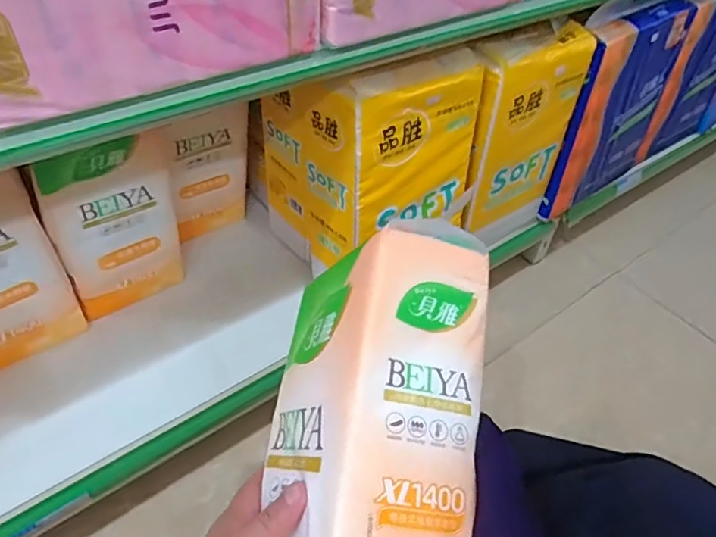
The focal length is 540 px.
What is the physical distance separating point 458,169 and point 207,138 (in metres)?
0.385

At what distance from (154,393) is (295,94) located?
1.553 ft

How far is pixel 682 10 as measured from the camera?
1.008m

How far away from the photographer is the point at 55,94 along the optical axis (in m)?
0.408

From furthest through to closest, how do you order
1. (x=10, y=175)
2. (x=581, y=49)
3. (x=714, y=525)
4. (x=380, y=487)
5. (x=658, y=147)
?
(x=658, y=147), (x=581, y=49), (x=10, y=175), (x=714, y=525), (x=380, y=487)

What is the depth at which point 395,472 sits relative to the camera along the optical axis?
297 mm

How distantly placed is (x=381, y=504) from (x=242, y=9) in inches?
15.92

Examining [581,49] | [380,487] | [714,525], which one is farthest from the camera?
[581,49]

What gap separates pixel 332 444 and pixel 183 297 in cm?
60.5

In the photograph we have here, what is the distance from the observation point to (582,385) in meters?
0.904

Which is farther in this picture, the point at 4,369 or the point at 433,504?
the point at 4,369

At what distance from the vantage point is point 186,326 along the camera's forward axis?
0.837 m

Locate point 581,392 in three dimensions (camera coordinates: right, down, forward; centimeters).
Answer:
(37.3, 20.7, 89.9)

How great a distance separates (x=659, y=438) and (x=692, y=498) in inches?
21.88

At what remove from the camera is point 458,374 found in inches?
13.01

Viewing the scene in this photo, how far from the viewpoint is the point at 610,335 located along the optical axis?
0.980 m

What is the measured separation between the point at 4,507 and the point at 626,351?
983 mm

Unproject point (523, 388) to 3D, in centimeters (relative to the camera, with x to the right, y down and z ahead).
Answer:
(27.0, 19.6, 88.2)

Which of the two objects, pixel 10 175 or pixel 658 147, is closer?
pixel 10 175

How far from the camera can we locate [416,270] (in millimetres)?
349

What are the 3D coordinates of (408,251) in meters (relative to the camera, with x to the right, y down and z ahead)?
(0.033, -0.011, 0.350)

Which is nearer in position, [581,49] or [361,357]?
[361,357]

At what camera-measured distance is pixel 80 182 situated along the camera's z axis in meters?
0.645
